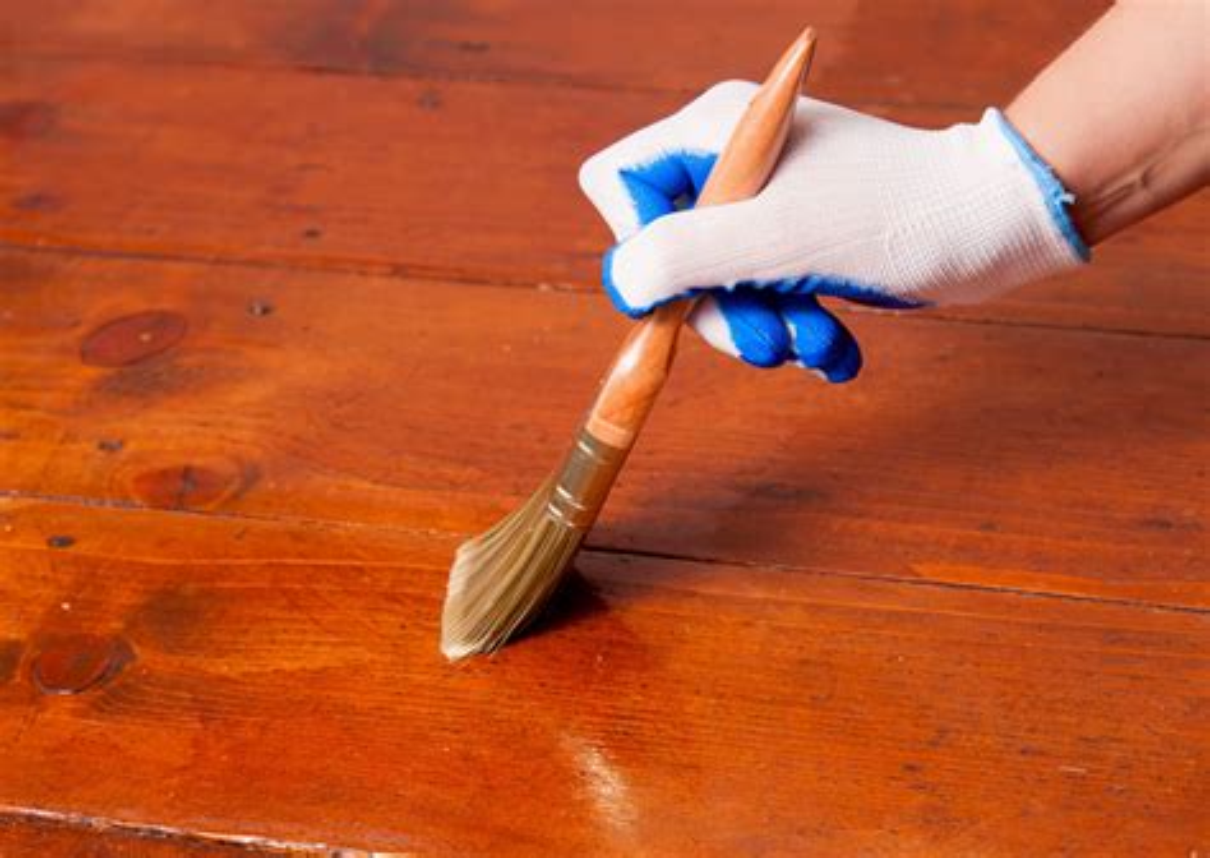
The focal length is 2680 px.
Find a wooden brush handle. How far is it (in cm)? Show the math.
Location: (718, 190)
Edges: (601, 440), (810, 31)
Span in the image = √((810 - 601)² + (440 - 31)²) = 459 px
Actual span ≈ 18.1 cm
Distance from the camera = focal length · actual span / span in the image = 2680 · 18.1 / 459 = 105.7 cm
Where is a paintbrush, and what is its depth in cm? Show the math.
Location: (611, 425)
Edges: (468, 654), (810, 31)
Span in the image = √((810 - 468)² + (654 - 31)²) = 711 px
Actual span ≈ 29.0 cm
Distance from the camera = focal length · actual span / span in the image = 2680 · 29.0 / 711 = 109.3 cm
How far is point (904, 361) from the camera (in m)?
1.246
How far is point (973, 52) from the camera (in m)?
1.472
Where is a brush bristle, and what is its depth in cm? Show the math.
Location: (506, 578)
Edges: (445, 654), (552, 478)
Span in the image = √((552 - 445)² + (654 - 478)²) = 206 px
Actual span ≈ 8.5 cm
Distance from the camera = focal length · actual span / span in the image = 2680 · 8.5 / 206 = 110.6 cm
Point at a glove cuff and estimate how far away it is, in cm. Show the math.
Location: (1042, 185)
Edges: (994, 108), (1091, 259)
Span in the image = √((1091 - 994)² + (259 - 108)²) = 179 px
Actual span ≈ 7.0 cm
Distance from the camera = focal length · actual span / span in the image = 2680 · 7.0 / 179 = 104.8 cm
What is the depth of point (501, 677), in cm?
111.1
